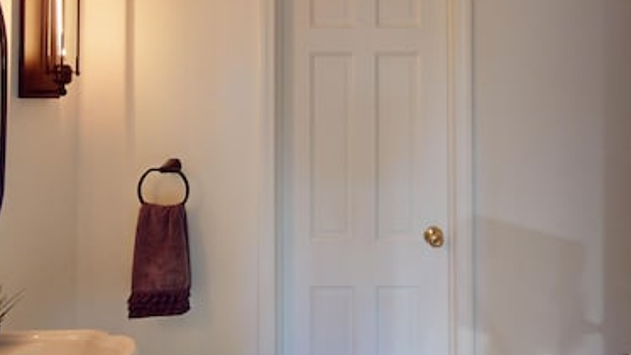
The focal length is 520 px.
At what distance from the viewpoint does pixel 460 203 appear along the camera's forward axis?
2005mm

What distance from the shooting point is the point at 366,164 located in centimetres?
216

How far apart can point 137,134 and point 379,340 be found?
4.25ft

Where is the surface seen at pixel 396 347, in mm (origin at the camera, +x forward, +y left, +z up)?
(2130, -344, -713)

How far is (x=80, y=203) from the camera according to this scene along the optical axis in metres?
2.18

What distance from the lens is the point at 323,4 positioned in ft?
7.17

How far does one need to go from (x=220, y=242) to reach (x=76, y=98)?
2.65 ft

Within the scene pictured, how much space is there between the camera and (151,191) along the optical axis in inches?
85.1

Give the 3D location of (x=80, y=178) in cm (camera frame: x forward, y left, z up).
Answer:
(218, 93, -1)

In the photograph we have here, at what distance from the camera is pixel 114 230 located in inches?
85.3

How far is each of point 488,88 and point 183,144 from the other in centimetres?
123

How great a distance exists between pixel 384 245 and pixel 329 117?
23.0 inches

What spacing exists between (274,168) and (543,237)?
1.11m

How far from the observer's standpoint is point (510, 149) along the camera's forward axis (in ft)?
6.59

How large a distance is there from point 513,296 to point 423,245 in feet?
1.34

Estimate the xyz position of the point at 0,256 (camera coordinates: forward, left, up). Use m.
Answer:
(1.78, 1.01, -0.26)

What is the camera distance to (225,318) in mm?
2106

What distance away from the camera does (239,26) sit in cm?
213
